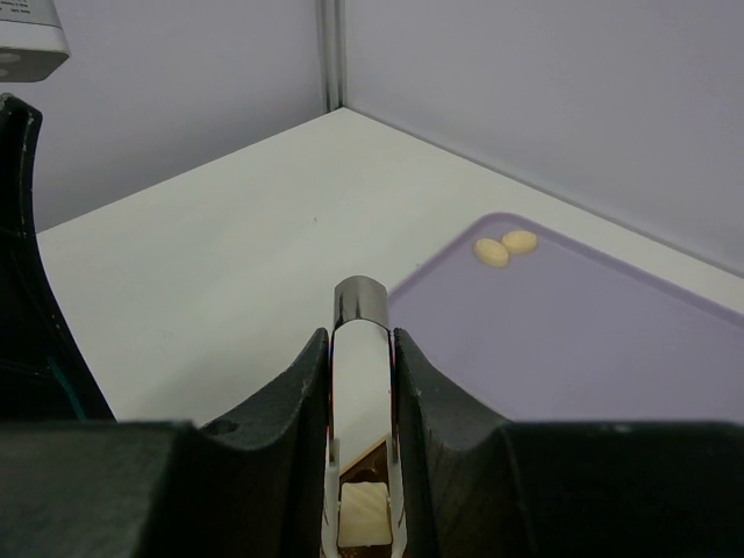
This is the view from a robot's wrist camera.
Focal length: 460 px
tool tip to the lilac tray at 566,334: 28.8cm.
